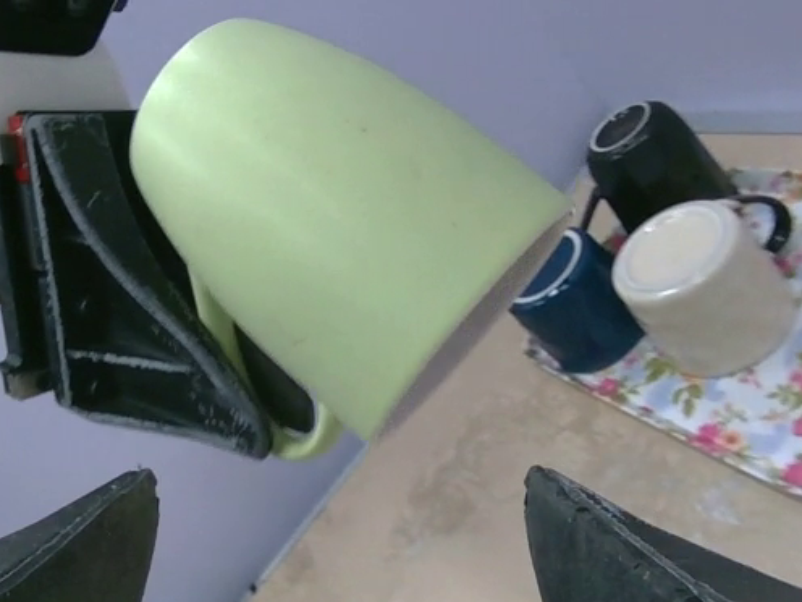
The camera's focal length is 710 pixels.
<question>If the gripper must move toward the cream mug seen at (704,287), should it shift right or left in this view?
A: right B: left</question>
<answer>A</answer>
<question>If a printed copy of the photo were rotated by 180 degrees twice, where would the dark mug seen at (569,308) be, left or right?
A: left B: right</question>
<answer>B</answer>
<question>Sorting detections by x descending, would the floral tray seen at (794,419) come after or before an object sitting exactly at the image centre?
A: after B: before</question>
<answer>B</answer>
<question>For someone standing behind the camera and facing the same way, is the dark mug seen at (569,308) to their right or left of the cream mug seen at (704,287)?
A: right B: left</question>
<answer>B</answer>
